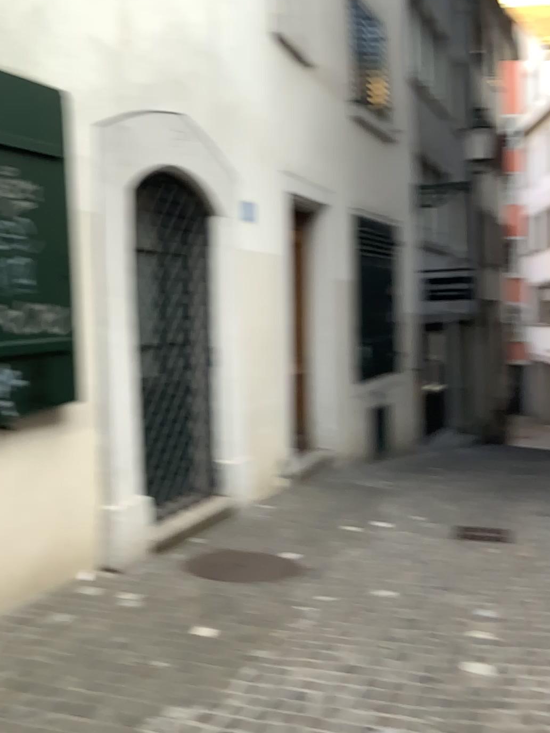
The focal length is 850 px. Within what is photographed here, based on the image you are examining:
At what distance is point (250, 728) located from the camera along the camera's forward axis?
2950mm

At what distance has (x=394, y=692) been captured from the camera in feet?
10.7

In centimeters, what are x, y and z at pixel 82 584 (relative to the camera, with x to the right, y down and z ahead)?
(-102, 115, 454)

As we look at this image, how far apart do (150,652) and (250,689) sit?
1.79 ft

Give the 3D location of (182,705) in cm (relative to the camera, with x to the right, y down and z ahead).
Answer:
(-33, 121, 312)

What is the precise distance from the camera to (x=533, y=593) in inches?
176

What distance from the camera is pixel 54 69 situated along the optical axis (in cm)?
438

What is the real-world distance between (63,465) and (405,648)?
203 cm

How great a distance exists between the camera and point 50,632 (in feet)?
12.5

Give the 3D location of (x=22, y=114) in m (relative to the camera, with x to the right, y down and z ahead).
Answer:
(-1.23, -1.23, 4.06)

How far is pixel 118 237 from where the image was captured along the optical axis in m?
4.92

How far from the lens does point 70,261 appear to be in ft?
15.5

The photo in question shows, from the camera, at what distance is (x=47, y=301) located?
4337mm

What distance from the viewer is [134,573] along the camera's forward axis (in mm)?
4806
